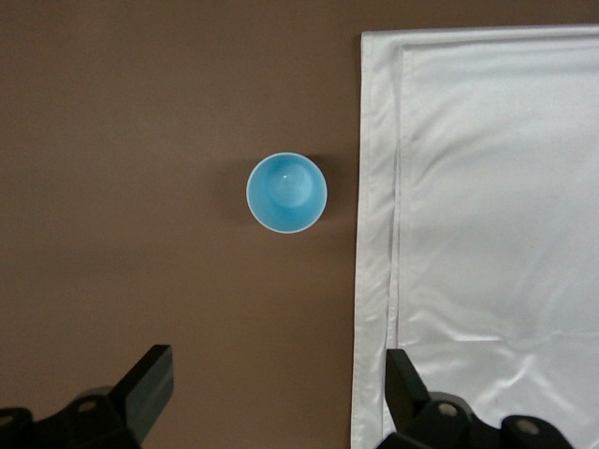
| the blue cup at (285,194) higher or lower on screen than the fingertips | higher |
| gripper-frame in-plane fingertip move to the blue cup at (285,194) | left 0.4 inches and up 3.1 inches |
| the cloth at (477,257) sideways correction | right 8.8 inches |
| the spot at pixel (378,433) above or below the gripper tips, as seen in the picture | below |
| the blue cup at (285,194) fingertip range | 11.0 inches |
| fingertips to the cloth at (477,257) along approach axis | 10.9 inches |
